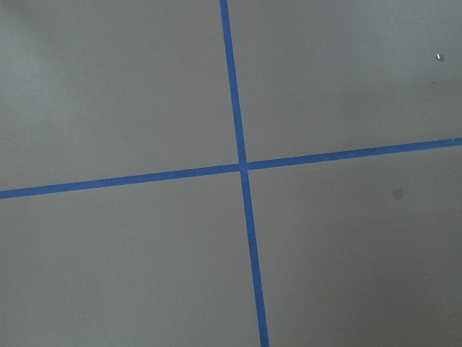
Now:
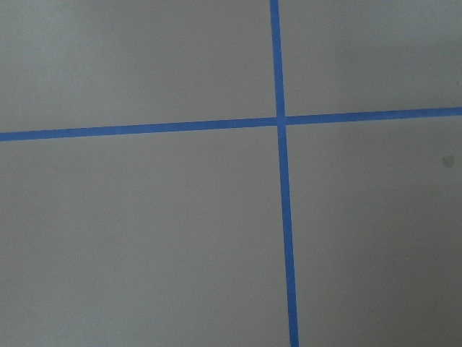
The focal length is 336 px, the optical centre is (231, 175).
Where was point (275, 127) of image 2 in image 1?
[238, 172]
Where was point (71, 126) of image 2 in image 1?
[49, 183]
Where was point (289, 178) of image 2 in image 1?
[254, 219]
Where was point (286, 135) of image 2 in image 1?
[248, 179]
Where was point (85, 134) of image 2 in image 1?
[63, 190]
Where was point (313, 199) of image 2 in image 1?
[277, 236]
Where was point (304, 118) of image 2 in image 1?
[264, 163]
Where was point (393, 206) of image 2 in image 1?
[351, 239]
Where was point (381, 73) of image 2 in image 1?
[330, 118]
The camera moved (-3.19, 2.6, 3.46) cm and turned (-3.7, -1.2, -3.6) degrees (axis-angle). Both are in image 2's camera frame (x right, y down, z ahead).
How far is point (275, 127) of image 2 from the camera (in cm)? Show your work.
Match in image 1: (238, 172)
Lens distortion: small
Corrected for the turn = (238, 172) rotated by (3.7, 1.2, 3.6) degrees = (246, 151)
Shift in x = 246 - 275 = -29 px
Pixels from centre = 246 - 231 = 15 px
Depth = (focal length · move right - pixels from centre · move ahead) / shift = (336 · (-3.19) - 15 · 3.46) / (-29) = (-1071.84 - 51.9) / (-29) = -1123.74 / (-29) = 38.7 cm
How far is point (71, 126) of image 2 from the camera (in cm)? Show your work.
Match in image 1: (49, 183)
Lens distortion: small
Corrected for the turn = (49, 183) rotated by (3.7, 1.2, 3.6) degrees = (58, 150)
Shift in y = 150 - 126 = 24 px
Pixels from centre = 150 - 175 = -25 px
Depth = (focal length · move down - pixels from centre · move ahead) / shift = (336 · 2.6 - (-25) · 3.46) / 24 = (873.6 - (-86.5)) / 24 = 960.1 / 24 = 40.0 cm
